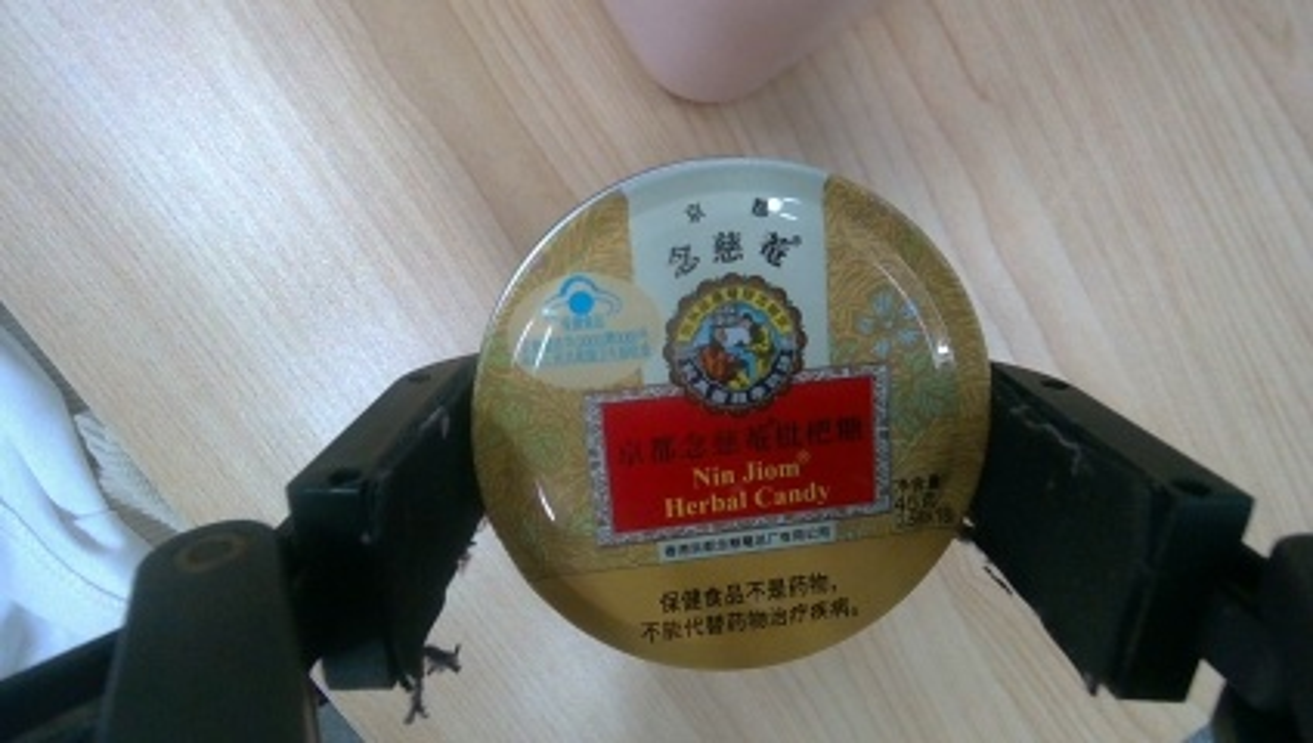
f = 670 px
* **the round candy tin est. width:** 64 millimeters
* **range to the round candy tin:** 81 millimeters
